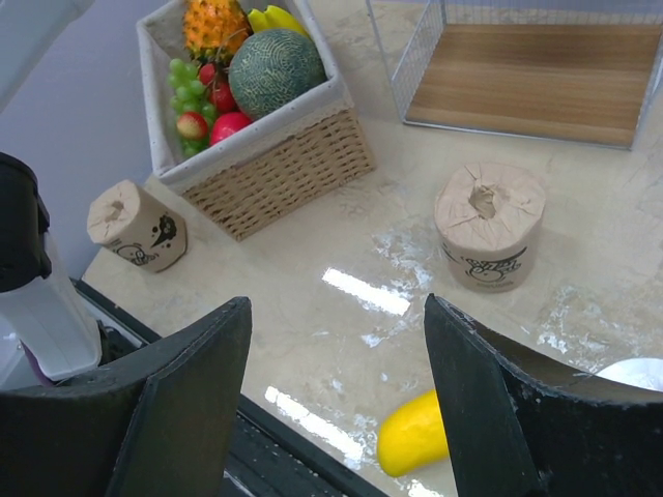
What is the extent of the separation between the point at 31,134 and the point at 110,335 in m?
0.336

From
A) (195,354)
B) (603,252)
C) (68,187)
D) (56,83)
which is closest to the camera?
(195,354)

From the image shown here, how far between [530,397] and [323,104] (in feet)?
1.462

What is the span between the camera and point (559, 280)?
457 millimetres

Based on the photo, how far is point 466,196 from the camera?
0.410 metres

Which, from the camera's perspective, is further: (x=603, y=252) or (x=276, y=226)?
(x=276, y=226)

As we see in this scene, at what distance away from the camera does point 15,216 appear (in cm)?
29.3

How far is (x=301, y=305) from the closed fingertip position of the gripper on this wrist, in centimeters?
41.4

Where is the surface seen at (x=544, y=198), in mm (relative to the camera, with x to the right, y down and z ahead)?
(194, -54, 384)

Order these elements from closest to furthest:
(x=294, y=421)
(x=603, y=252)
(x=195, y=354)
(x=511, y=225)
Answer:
(x=195, y=354), (x=511, y=225), (x=603, y=252), (x=294, y=421)

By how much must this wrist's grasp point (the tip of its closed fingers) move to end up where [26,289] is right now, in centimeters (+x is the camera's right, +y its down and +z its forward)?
(-26.6, 1.2, 19.4)

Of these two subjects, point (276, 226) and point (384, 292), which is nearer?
point (384, 292)

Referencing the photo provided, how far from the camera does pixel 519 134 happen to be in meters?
0.537

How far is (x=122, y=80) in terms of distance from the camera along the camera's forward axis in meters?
0.707

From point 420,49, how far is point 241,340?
610mm

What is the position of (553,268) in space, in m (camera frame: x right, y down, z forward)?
(0.245, 0.016, 0.464)

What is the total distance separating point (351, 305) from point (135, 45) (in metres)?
0.596

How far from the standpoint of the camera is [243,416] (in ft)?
1.717

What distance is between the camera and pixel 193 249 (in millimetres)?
665

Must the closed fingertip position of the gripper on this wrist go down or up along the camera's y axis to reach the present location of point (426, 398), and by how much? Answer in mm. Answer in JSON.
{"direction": "down", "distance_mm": 128}

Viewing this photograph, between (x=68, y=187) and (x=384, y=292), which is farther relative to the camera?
(x=68, y=187)

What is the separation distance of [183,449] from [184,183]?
0.455 m

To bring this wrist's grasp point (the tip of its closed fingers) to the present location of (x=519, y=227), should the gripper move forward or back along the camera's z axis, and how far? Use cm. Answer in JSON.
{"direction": "forward", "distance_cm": 23.0}

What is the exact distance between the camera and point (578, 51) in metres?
0.548

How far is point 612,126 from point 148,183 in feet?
2.466

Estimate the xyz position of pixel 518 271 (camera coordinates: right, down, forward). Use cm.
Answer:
(19.1, 1.8, 43.3)

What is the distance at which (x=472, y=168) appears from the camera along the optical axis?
42.3 centimetres
